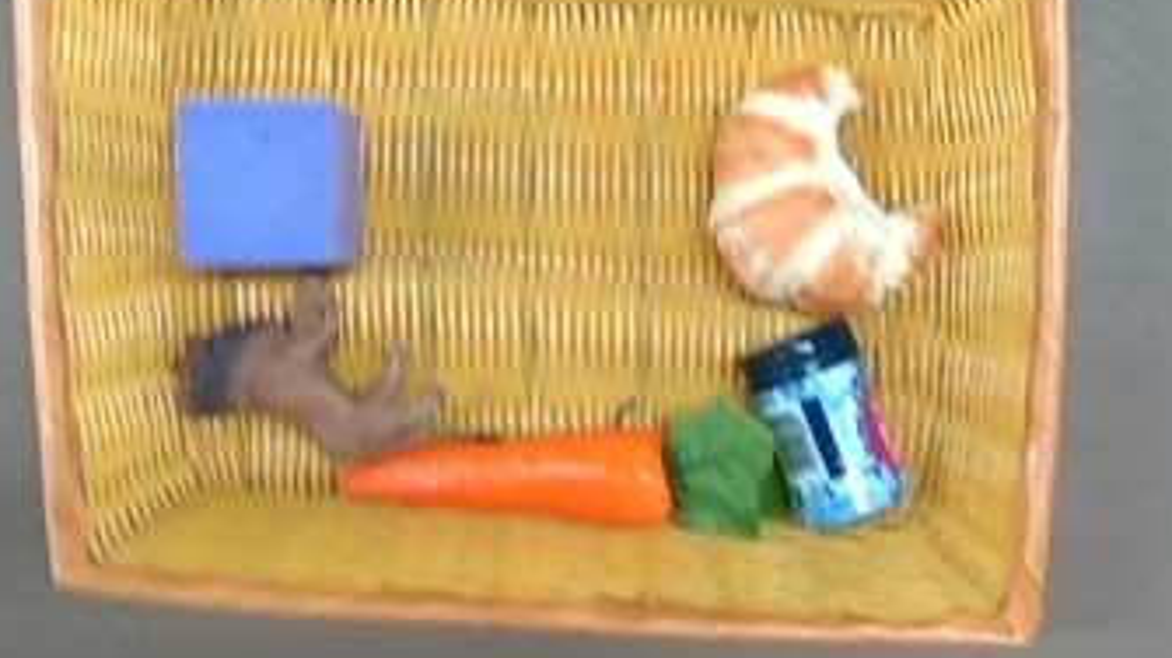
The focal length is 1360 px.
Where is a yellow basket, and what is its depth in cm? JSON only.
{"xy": [540, 33], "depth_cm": 56.3}
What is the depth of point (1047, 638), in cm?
59.2
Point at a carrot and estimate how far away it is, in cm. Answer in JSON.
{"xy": [596, 470], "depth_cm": 55.4}
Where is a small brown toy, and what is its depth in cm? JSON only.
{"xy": [260, 365], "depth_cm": 55.7}
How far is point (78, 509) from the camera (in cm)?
53.6
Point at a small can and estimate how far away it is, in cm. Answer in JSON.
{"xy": [813, 383], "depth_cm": 53.6}
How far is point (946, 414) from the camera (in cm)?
57.0
